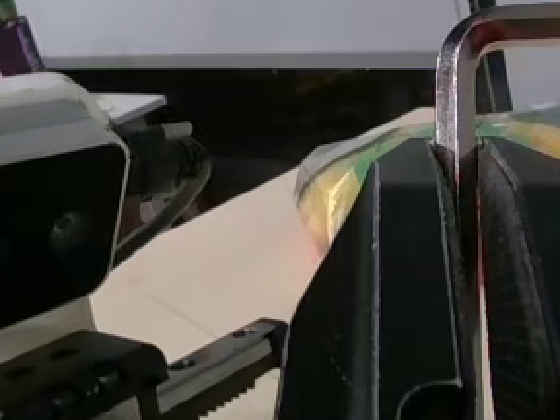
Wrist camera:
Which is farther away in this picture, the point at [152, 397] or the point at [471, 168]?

My answer is the point at [152, 397].

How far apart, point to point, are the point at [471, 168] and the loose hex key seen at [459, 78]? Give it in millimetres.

roughly 11 millimeters

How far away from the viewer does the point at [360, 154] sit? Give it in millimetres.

554 millimeters from the camera.

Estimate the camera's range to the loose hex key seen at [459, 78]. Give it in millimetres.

The loose hex key seen at [459, 78] sits about 94 millimeters away.

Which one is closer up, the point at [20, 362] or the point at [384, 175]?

Pretty sure it's the point at [384, 175].

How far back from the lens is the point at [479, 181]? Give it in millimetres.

I'd say 92 millimeters.

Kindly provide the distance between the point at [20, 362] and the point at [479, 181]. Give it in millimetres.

113 millimeters or so.

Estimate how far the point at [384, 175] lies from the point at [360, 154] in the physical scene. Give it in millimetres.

They're about 475 millimeters apart.

